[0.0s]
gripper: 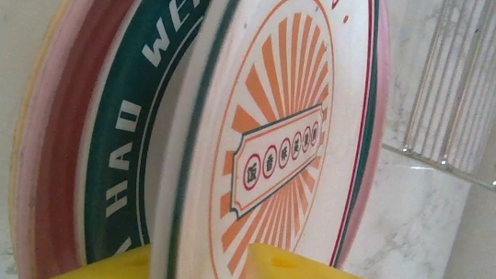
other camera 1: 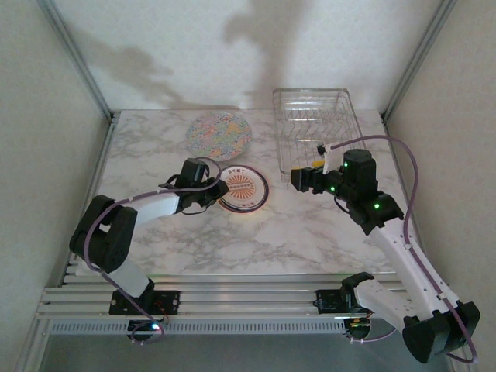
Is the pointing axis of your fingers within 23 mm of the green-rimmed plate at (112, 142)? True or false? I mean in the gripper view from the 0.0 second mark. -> false
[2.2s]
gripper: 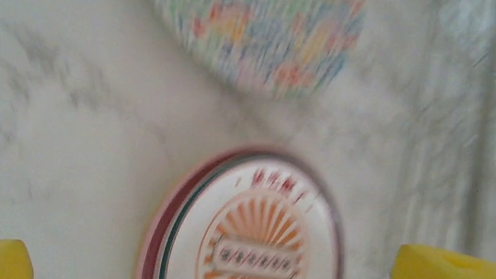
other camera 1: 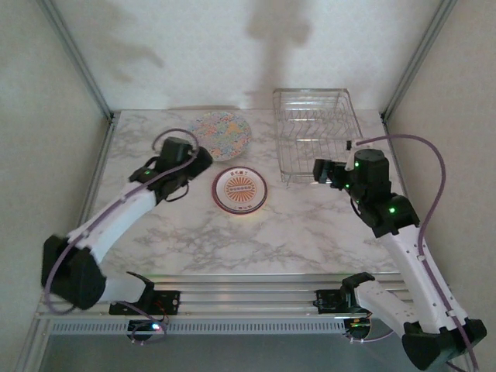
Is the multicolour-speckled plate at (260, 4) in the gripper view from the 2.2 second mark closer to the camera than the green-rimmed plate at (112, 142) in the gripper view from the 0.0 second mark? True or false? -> false
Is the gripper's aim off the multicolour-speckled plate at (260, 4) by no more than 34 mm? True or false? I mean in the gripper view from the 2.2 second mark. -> false
